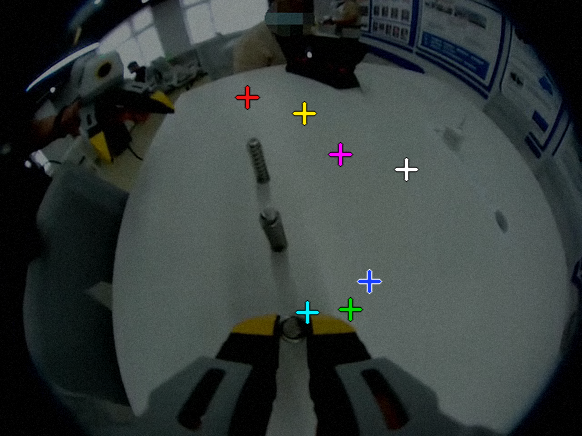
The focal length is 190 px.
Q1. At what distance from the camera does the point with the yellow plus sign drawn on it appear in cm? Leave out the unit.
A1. 29.0

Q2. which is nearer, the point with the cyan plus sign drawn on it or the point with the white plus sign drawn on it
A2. point with the cyan plus sign drawn on it

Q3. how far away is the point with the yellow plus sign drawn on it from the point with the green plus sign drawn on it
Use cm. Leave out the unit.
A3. 30.2

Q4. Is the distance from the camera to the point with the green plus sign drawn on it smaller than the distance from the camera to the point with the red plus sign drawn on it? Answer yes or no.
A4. Yes.

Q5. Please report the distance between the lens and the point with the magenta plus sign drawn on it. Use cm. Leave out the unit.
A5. 23.5

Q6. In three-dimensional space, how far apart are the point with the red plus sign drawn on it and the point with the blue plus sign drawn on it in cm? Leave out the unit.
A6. 42.1

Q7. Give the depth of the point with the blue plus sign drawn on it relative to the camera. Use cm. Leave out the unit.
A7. 15.8

